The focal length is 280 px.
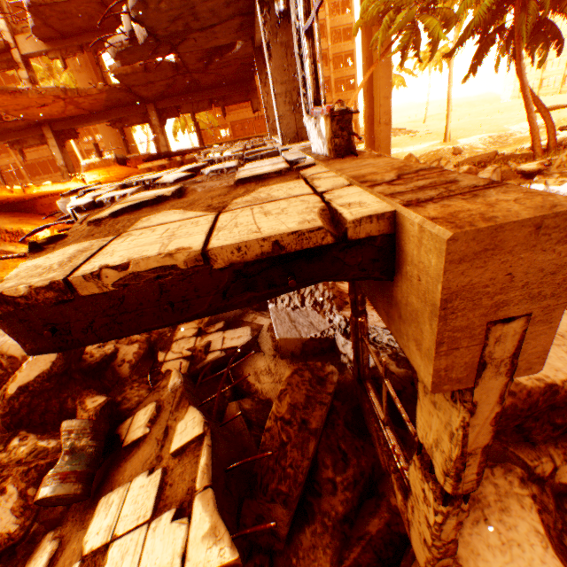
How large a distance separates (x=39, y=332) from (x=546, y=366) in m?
4.10

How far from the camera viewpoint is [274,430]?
3.09m

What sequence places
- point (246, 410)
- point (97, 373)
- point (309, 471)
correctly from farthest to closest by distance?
1. point (97, 373)
2. point (246, 410)
3. point (309, 471)

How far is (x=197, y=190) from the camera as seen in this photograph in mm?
2850

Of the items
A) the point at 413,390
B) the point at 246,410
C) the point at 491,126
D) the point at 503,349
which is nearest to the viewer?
the point at 503,349

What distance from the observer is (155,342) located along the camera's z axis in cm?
586

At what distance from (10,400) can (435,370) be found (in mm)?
5727

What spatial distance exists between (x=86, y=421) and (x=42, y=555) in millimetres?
1393

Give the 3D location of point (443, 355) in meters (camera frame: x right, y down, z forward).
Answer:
(0.59, 0.27, 1.04)

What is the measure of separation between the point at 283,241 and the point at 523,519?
137 inches

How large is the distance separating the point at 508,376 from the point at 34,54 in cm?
1943

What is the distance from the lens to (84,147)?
127 ft

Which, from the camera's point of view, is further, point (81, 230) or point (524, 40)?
point (524, 40)

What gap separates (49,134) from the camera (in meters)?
13.3

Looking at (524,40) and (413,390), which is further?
(524,40)

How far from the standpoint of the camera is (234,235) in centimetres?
119

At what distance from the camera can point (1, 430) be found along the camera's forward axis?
420 cm

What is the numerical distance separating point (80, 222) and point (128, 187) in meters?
1.75

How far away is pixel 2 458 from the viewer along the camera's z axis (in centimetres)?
385

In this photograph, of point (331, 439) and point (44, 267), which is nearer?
point (44, 267)

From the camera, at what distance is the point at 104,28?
12109 mm

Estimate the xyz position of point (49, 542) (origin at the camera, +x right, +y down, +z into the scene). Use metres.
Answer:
(-2.72, 3.01, 3.29)

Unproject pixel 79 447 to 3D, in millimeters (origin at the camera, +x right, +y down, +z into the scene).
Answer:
(-2506, 2016, 3479)
